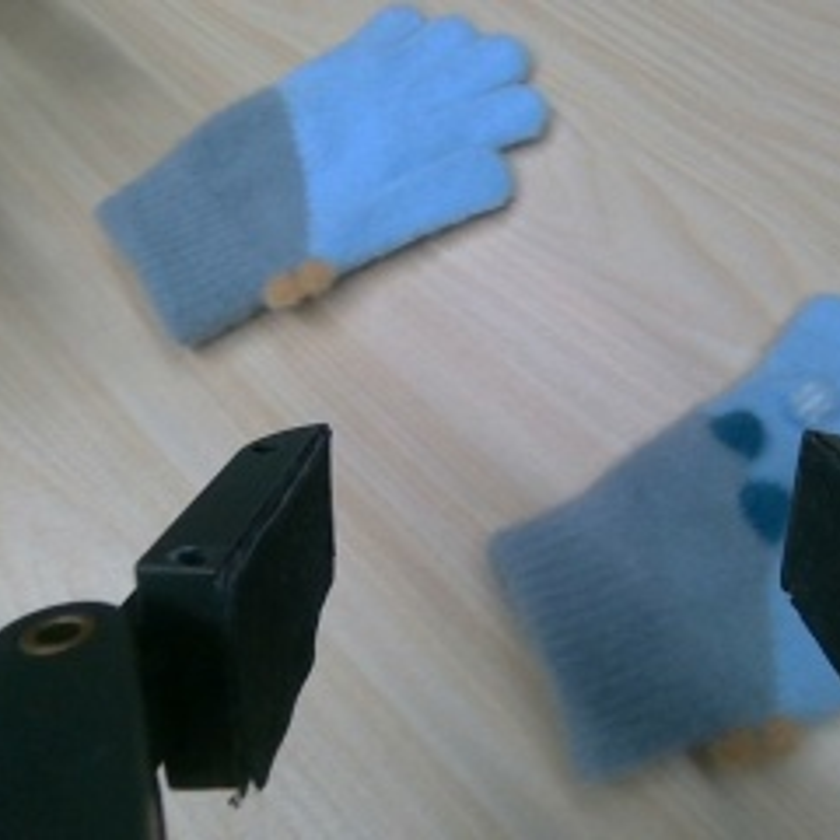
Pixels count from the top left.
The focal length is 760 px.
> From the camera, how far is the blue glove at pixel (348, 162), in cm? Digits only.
22.2
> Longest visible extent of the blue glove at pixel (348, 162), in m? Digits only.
0.133
